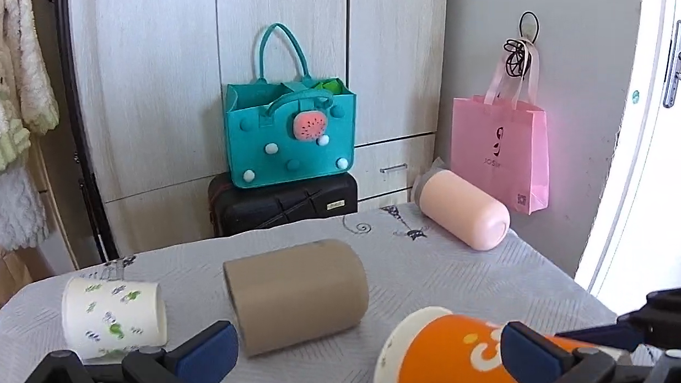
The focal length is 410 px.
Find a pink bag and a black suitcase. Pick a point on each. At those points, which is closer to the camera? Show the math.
Pink bag: pixel (498, 136), depth ≈ 101.5 cm
Black suitcase: pixel (260, 208), depth ≈ 89.7 cm
Depths: 89.7 < 101.5
Closer to the camera: black suitcase
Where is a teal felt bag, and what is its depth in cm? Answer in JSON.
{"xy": [284, 131], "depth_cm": 85.6}
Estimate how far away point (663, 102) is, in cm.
74.7
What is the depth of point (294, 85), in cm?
90.9
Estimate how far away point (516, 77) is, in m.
0.94
